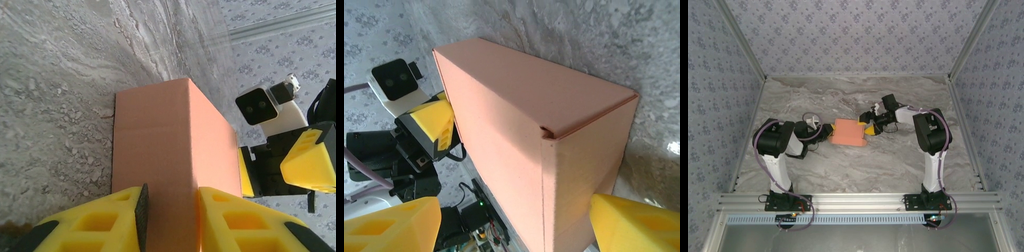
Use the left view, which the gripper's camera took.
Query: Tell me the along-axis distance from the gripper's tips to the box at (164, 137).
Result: Approx. 16 mm.
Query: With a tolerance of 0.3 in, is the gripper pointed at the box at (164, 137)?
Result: no
